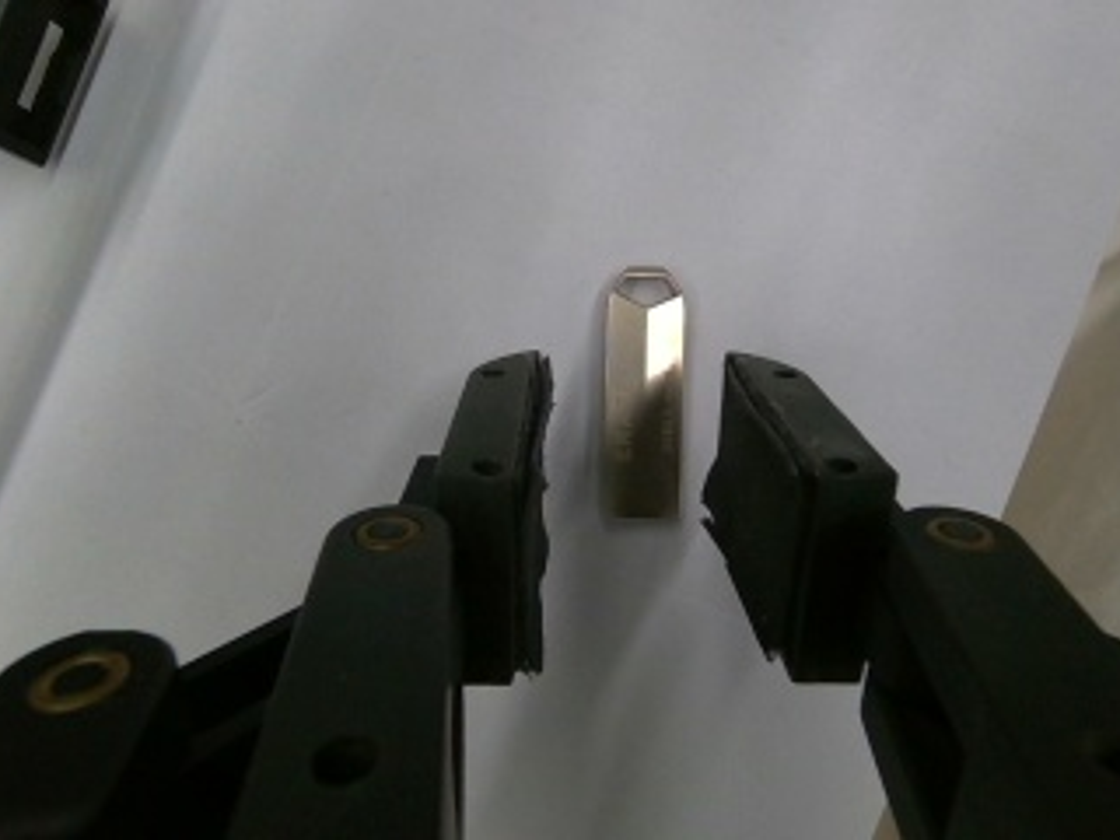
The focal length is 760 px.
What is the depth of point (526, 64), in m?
0.119
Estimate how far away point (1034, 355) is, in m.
0.127
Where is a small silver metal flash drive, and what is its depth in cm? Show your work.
Location: (642, 306)
Endpoints: (639, 516), (647, 268)
Apparent size = √((647 − 639)² + (516 − 268)²) = 248 px
True size ≈ 3.8 cm
Distance from the camera = focal length × true size ÷ apparent size = 760 × 3.8 ÷ 248 = 11.6 cm
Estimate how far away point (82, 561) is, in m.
0.115
